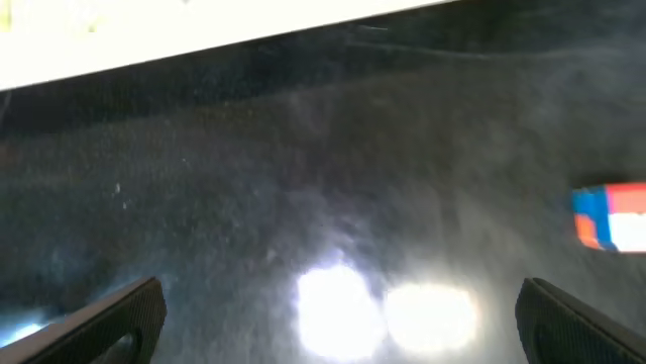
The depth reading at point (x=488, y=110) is 352 millimeters.
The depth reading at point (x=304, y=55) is 387 millimeters.
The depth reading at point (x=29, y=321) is 416 millimeters.
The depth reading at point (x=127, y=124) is 415 millimeters.
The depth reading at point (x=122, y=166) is 413 millimeters.
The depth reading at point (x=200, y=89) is 404 millimeters.
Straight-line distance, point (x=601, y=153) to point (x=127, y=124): 536 millimeters.
